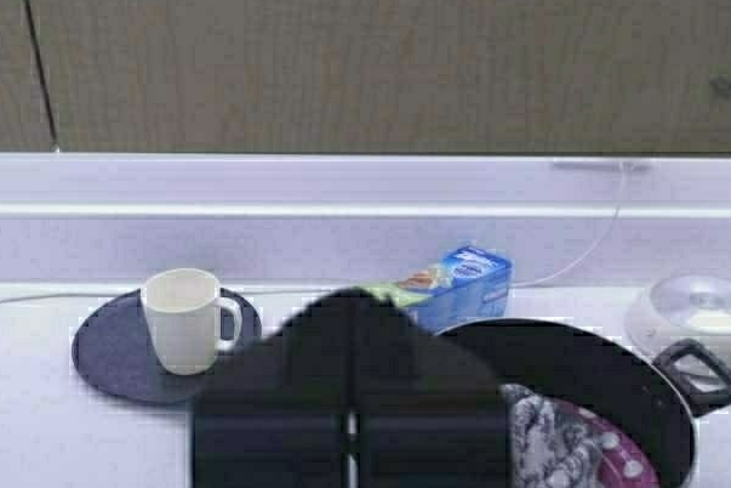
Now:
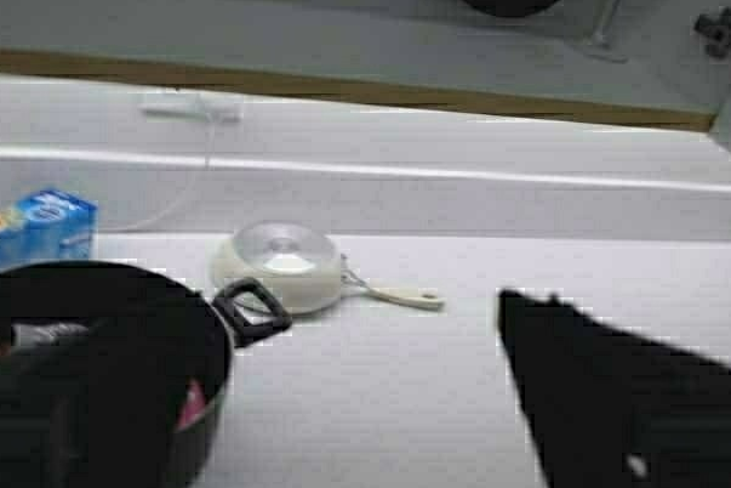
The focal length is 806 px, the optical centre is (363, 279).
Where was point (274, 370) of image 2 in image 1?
[714, 431]
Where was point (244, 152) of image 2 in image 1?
[655, 200]
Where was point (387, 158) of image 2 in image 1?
out of view
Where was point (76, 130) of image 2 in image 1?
[492, 190]
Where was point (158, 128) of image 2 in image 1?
[568, 182]
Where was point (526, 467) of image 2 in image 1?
out of view
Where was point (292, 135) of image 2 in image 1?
[707, 179]
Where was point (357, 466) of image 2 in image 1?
out of view
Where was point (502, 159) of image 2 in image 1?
out of view
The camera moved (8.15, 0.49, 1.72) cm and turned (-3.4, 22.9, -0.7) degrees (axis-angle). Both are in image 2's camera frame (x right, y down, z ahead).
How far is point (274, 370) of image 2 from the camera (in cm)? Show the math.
Same point in image 1: (714, 431)
Lens distortion: small
With the camera's turn undone = (714, 431) rotated by (3.4, -22.9, 0.7) degrees = (369, 373)
Parallax in x = 369 - 274 = 95 px
Pixels from centre = 369 - 363 = 6 px
Depth = (focal length × move right - pixels from centre × move ahead) / parallax = (806 × 8.15 - 6 × 1.72) / 95 = (6568.9 - 10.32) / 95 = 6558.58 / 95 = 69.0 cm
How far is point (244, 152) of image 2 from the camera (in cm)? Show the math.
Same point in image 1: (655, 200)
Lens distortion: small
With the camera's turn undone = (655, 200) rotated by (3.4, -22.9, 0.7) degrees = (323, 158)
Parallax in x = 323 - 244 = 79 px
Pixels from centre = 323 - 363 = -40 px
Depth = (focal length × move right - pixels from centre × move ahead) / parallax = (806 × 8.15 - (-40) × 1.72) / 79 = (6568.9 - (-68.8)) / 79 = 6637.7 / 79 = 84.0 cm
